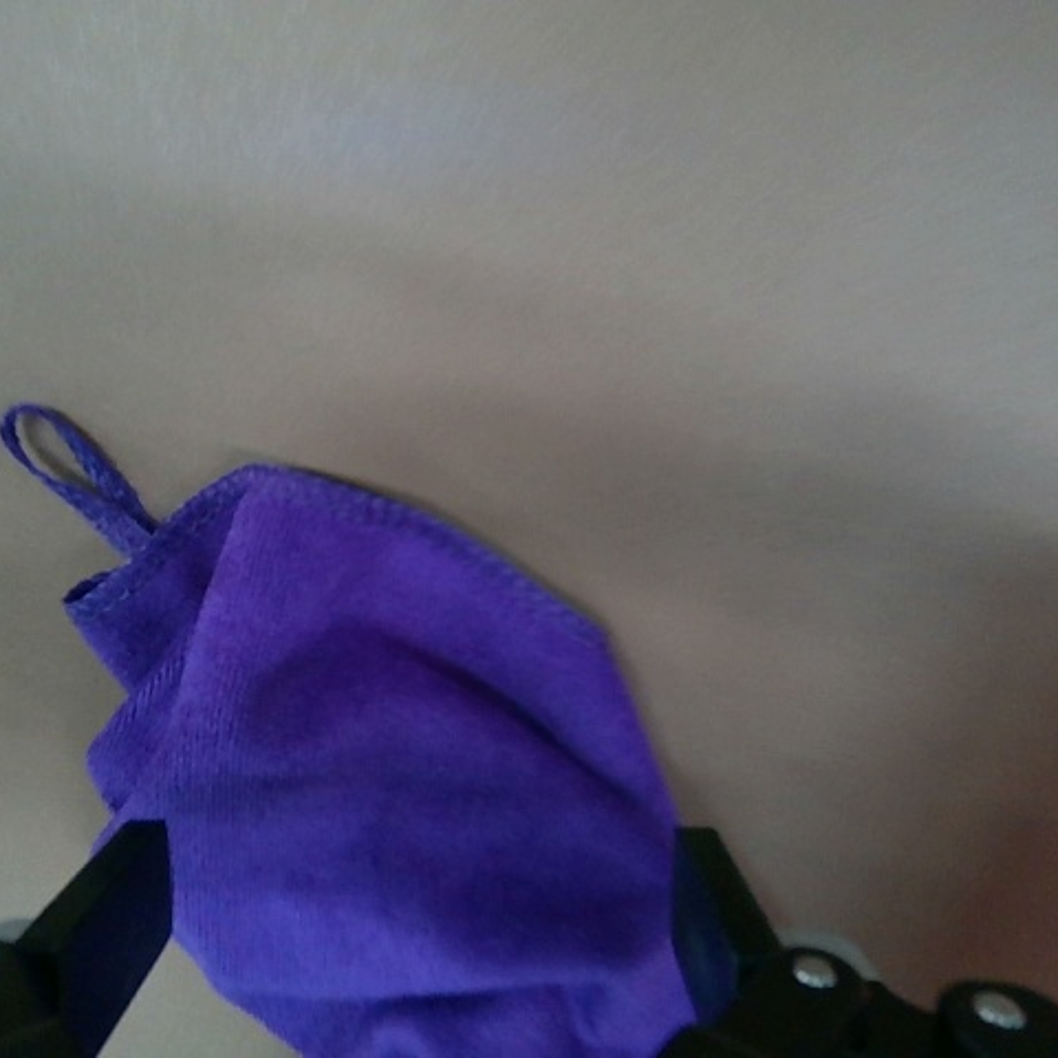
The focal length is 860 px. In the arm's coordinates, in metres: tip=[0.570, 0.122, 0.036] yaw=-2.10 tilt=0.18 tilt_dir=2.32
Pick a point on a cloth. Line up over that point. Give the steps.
Cloth: at (391, 816)
Spot straight below the gripper: (439, 786)
Error right in the image ≈ -0.010 m
Error up in the image ≈ -0.006 m
Image right, in the arm's axes = (cos(yaw), sin(yaw)) = (cos(-2.10), sin(-2.10)) = (-0.505, -0.863)
Image up, in the arm's axes = (-sin(yaw), cos(yaw)) = (0.863, -0.505)
Move = error right × image right + error up × image up = -0.010 × (-0.505, -0.863) + (-0.006) × (0.863, -0.505) = (0.000, 0.012) m
Target = tip + move = (0.570, 0.122) + (0.000, 0.012) = (0.570, 0.134) m
Length of the move = √(0.000² + 0.012²) = 0.012 m
Lined up to begin with (within 0.02 m)? 0.012 < 0.02, so yes
